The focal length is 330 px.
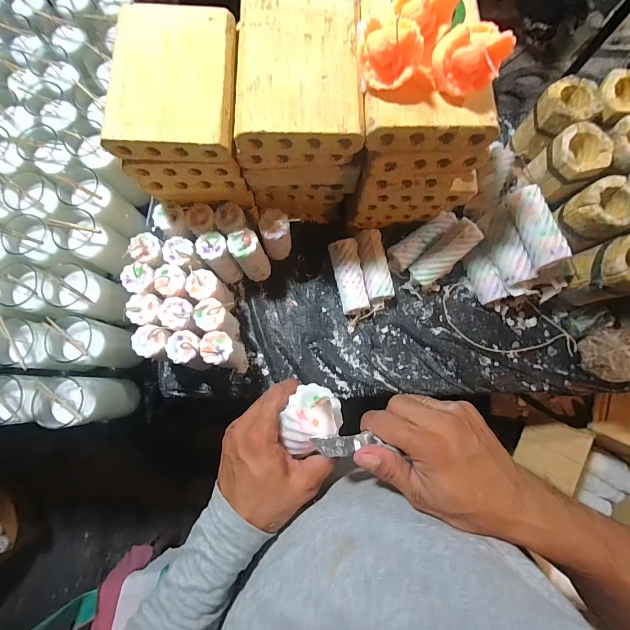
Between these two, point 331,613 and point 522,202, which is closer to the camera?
point 331,613

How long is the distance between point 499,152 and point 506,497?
65.3 centimetres

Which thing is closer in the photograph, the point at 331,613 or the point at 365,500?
the point at 331,613

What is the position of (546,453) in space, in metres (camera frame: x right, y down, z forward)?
(0.503, 0.301, 0.755)

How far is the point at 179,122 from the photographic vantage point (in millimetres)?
425

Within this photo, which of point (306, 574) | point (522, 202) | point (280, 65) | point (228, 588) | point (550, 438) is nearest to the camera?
point (306, 574)

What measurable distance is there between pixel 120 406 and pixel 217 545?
376 mm

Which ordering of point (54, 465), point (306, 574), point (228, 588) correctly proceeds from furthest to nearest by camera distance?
point (54, 465) → point (228, 588) → point (306, 574)

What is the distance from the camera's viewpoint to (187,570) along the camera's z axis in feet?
0.914

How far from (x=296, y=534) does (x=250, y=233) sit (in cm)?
43.8

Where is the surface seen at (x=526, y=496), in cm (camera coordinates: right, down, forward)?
(16.4, 14.1, 27.0)

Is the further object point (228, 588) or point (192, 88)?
point (192, 88)

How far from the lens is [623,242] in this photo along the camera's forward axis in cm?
54.1

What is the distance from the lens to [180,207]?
57.5cm

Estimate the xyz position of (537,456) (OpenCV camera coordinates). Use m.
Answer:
(0.486, 0.309, 0.758)

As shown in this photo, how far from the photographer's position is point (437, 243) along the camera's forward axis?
644 millimetres

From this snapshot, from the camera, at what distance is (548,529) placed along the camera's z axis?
263 mm

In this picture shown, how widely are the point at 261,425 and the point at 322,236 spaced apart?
19.61 inches

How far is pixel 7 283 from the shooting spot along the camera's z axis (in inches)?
20.74

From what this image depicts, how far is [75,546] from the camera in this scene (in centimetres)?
117.9

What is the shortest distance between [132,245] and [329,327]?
37.7cm

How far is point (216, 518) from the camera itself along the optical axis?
0.282 m

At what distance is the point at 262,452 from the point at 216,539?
0.079 meters
